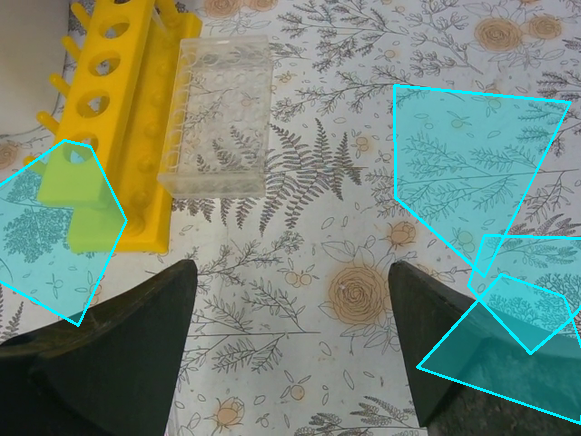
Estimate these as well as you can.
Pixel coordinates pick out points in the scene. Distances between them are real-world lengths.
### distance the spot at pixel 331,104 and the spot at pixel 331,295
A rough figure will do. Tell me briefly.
Straight line: 6 inches.

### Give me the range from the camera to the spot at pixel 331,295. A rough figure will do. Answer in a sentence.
The spot at pixel 331,295 sits about 11 inches away.

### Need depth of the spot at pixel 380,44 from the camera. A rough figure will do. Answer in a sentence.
It's about 14 inches away.

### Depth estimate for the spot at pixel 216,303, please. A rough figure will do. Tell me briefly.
About 11 inches.

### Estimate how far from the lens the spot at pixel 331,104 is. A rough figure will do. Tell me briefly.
13 inches from the camera.

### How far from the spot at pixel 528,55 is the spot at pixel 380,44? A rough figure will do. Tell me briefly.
Around 5 inches.

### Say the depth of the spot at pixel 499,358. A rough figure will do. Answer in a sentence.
It's roughly 3 inches from the lens.

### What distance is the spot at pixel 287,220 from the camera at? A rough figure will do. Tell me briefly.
12 inches or so.

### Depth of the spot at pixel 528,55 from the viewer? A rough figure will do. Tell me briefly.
13 inches from the camera.

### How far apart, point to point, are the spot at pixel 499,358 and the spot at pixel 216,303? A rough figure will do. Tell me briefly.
Close to 9 inches.

